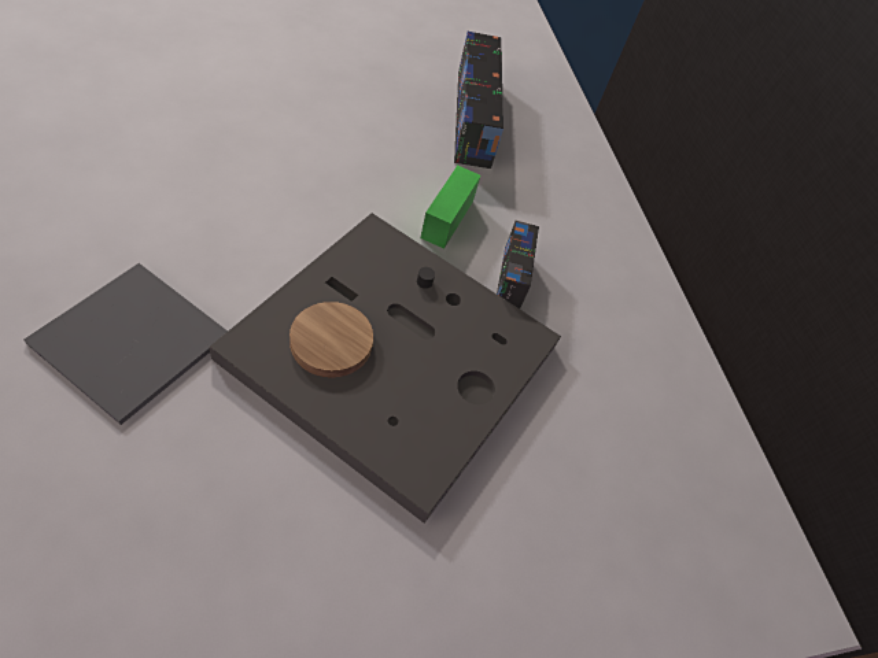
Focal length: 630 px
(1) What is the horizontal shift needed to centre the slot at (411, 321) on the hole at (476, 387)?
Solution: 2.5 in
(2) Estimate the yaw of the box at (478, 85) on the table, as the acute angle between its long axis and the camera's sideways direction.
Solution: 87°
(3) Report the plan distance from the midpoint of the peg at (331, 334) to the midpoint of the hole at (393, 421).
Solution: 2.6 in
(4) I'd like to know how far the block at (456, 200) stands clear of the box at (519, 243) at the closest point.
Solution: 1.6 in
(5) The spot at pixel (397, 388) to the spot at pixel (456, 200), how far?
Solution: 6.5 in
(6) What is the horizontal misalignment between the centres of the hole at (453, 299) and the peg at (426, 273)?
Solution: 0.9 in
